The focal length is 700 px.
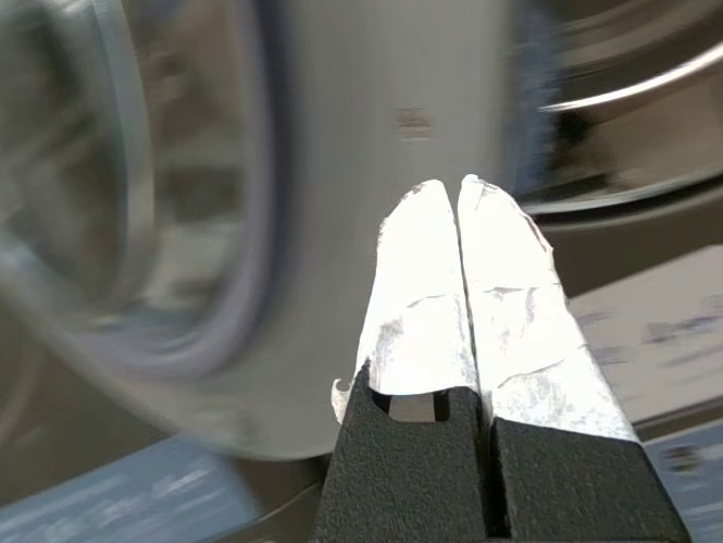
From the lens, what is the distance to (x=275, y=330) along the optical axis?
0.911ft

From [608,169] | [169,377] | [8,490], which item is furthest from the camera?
[8,490]

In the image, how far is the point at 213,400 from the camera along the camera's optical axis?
0.348m

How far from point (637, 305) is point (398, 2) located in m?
0.310

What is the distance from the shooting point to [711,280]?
406 mm

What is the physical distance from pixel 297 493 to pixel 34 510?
8.86 inches

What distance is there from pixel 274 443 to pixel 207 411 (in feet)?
0.131

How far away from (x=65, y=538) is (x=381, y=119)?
56.6 cm

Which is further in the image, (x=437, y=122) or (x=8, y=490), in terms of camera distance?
(x=8, y=490)

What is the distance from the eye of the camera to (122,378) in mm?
381

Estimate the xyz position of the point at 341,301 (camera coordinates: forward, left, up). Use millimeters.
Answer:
(253, 7, -11)

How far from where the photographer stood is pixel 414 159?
19.7 centimetres

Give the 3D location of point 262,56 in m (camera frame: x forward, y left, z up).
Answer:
(0.190, 0.027, 0.059)

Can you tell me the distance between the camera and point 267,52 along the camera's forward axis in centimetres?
18.9

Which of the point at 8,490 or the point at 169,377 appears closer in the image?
the point at 169,377

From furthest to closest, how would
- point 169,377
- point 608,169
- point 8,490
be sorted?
point 8,490
point 608,169
point 169,377

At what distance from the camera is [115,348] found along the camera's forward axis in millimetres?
371

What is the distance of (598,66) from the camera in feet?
1.244

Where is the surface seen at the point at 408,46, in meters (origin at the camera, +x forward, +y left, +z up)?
(0.178, -0.012, 0.058)

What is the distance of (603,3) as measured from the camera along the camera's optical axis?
0.369 metres

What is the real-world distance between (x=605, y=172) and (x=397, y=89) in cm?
24.9

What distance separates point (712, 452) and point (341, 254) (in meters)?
0.335
